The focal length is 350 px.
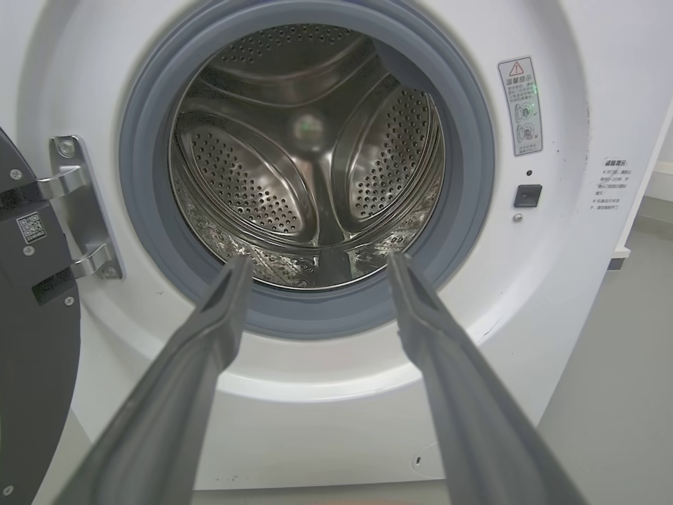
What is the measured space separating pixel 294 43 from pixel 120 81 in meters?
0.403

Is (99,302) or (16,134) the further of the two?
(99,302)

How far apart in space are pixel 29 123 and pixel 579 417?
35.99 inches

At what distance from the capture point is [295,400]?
420 mm

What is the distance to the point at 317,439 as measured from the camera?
1.515 feet

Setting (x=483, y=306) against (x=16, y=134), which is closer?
(x=16, y=134)

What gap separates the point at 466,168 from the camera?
1.017 feet

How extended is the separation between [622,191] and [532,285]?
118 mm

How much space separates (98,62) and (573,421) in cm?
88.0

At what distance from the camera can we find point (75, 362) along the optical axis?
0.301 meters

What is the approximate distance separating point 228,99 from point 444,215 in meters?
0.475

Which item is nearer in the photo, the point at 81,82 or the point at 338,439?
the point at 81,82

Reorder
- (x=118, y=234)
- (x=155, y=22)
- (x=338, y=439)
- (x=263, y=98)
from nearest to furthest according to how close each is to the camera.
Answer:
(x=155, y=22)
(x=118, y=234)
(x=338, y=439)
(x=263, y=98)

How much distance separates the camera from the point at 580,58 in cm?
25.4

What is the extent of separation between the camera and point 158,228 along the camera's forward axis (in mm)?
323

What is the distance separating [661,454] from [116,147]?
3.036 feet

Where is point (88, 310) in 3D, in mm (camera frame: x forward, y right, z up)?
(344, -256, -60)

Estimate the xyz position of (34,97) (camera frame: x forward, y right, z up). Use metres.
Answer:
(0.254, -0.240, 0.124)

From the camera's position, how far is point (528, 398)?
445 millimetres

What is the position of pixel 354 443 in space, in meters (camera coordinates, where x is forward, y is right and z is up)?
(0.471, 0.024, -0.260)

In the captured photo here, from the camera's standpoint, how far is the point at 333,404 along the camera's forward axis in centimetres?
42.5

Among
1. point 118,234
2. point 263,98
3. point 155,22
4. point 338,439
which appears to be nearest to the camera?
point 155,22

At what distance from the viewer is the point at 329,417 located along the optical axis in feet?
1.442
